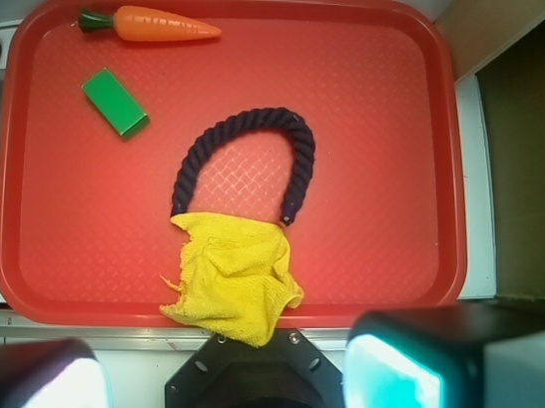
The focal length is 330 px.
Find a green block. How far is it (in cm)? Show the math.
Position in the image: (115, 102)
Edges: (92, 76), (138, 130)
Size in pixels = sqrt((138 - 92)^2 + (130 - 76)^2) = 71 px
Physical size ≈ 6.3 cm
Depth = focal length * physical size / size in pixels = 330 * 6.3 / 71 = 29.3 cm
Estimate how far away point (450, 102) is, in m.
0.28
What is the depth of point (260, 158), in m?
0.29
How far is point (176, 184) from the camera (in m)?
0.27
